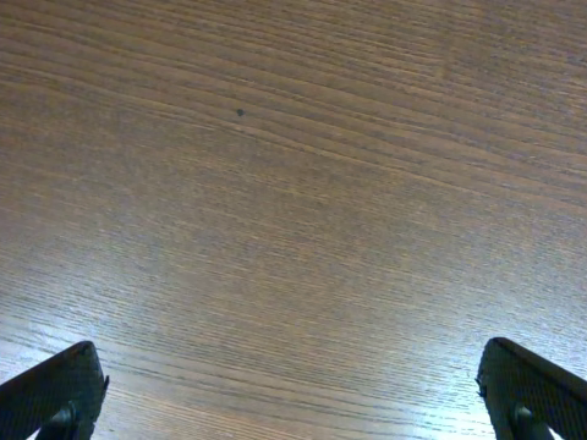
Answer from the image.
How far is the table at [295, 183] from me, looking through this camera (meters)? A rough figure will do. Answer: Roughly 0.22m
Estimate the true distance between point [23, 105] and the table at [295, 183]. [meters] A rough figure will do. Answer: Roughly 0.16m
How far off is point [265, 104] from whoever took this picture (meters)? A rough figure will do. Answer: Roughly 0.21m
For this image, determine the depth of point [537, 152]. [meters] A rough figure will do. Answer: Roughly 0.21m
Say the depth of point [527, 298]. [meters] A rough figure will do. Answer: Roughly 0.22m
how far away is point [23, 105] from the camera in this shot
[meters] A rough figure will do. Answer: Roughly 0.23m
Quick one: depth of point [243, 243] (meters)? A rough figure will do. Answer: Roughly 0.23m
